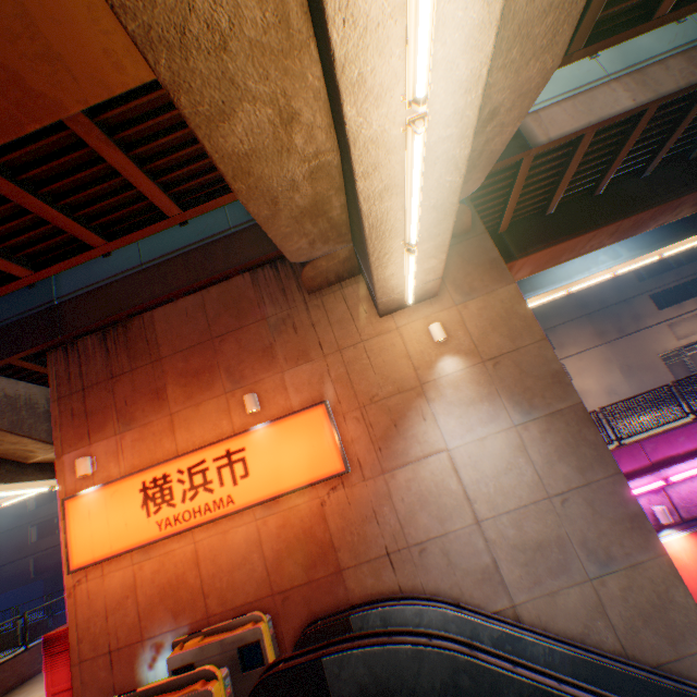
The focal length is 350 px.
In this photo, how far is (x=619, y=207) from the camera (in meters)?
12.1

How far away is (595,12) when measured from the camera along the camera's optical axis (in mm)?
6328

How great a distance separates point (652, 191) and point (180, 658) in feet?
61.1

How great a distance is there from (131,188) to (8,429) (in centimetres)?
851

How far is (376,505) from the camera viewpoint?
7.46 m

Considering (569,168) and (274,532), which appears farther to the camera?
(569,168)

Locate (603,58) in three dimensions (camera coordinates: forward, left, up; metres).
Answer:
(9.68, -7.09, 8.06)

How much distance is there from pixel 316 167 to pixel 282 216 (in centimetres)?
118

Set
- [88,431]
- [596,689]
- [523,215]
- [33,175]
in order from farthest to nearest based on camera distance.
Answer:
[523,215], [88,431], [33,175], [596,689]

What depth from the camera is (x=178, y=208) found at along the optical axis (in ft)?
23.8

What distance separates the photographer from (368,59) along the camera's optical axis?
2.93 meters

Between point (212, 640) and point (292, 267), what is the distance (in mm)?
8262

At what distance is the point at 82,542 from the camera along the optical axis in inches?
314

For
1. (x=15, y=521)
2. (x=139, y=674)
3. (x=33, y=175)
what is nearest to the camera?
(x=33, y=175)

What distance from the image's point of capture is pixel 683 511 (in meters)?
10.1

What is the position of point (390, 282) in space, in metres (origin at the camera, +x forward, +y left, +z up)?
(6.95, -0.84, 1.31)

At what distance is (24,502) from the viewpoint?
115 feet

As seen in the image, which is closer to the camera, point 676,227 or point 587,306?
point 676,227

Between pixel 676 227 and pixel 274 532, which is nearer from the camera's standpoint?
pixel 274 532

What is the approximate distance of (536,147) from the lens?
9289mm

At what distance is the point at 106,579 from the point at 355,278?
9.09 metres

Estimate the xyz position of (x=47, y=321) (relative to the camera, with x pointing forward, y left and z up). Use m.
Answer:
(10.14, 8.76, 0.78)

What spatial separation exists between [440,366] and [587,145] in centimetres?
796
